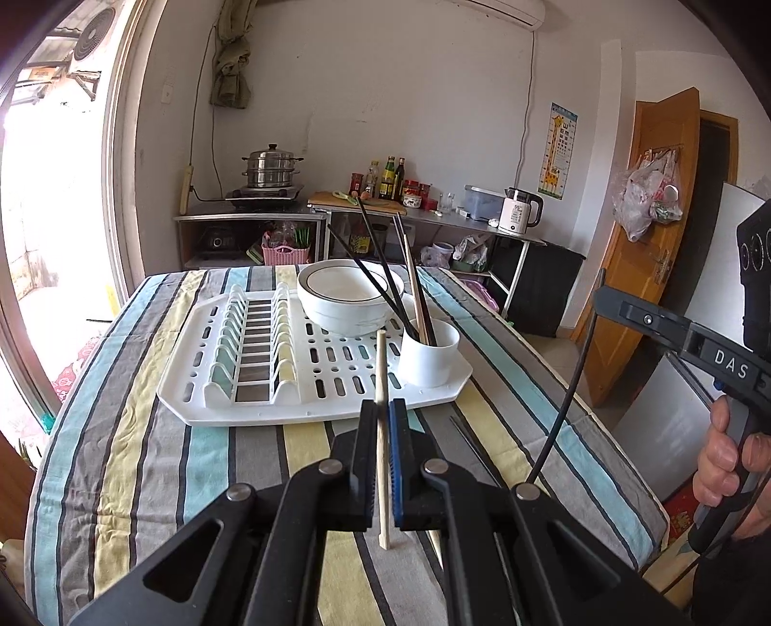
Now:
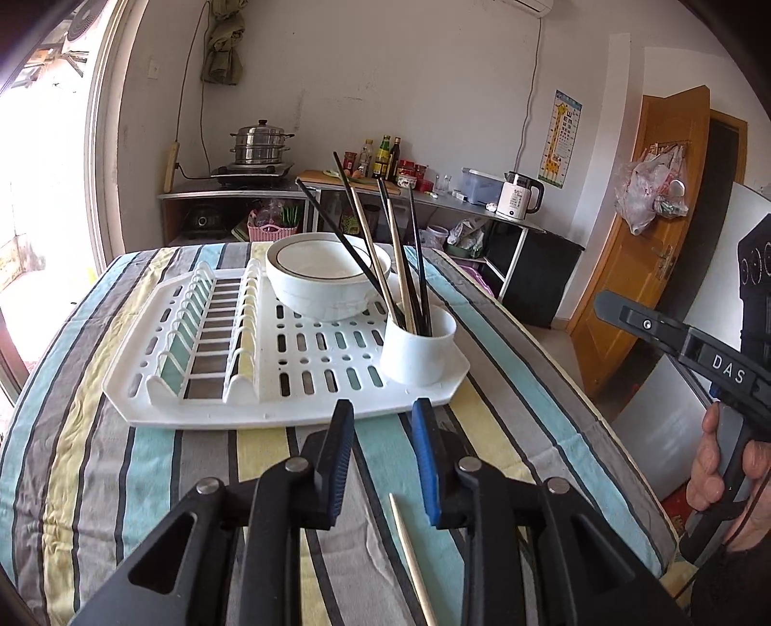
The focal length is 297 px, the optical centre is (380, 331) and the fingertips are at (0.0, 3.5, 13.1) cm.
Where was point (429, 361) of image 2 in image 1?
[438, 367]
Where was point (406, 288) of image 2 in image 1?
[420, 307]
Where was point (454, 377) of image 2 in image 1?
[459, 379]
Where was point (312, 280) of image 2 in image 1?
[339, 302]
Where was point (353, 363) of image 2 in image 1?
[375, 371]
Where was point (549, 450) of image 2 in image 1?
[542, 439]
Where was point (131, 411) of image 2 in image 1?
[187, 413]
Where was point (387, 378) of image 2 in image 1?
[404, 382]
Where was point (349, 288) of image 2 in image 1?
[371, 308]
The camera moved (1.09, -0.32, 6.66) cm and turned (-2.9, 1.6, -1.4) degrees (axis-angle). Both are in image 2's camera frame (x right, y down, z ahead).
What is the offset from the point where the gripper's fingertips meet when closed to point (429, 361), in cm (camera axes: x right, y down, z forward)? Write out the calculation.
Same point in image 1: (438, 367)
Lens distortion: small
Without the rotation = (438, 367) rotated by (2.9, -1.6, 1.4) degrees = (428, 353)
Shift in y = 353 - 361 = -8 px, too small to triangulate
Depth ≈ 27.7 cm
Right of the camera = (x - centre x) * depth / focal length = (429 - 380) * 27.7 / 297 = 4.6 cm
Down from the camera = (y - centre y) * depth / focal length = (361 - 331) * 27.7 / 297 = 2.8 cm
Offset = (right, down, depth) - fingertips = (4.6, 2.8, 27.7) - (0.0, 3.5, 13.1) = (4.6, -0.7, 14.6) cm
Between the fingers? no
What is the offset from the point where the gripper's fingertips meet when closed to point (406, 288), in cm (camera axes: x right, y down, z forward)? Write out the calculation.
Same point in image 1: (420, 307)
Lens distortion: small
Without the rotation = (420, 307) rotated by (2.9, -1.6, 1.4) degrees = (413, 293)
Shift in x = 413 - 406 = 7 px, too small to triangulate
Depth ≈ 29.7 cm
Right of the camera = (x - centre x) * depth / focal length = (406 - 380) * 29.7 / 297 = 2.6 cm
Down from the camera = (y - centre y) * depth / focal length = (288 - 331) * 29.7 / 297 = -4.3 cm
Offset = (right, down, depth) - fingertips = (2.6, -4.3, 29.7) - (0.0, 3.5, 13.1) = (2.6, -7.8, 16.6) cm
Between the fingers? no
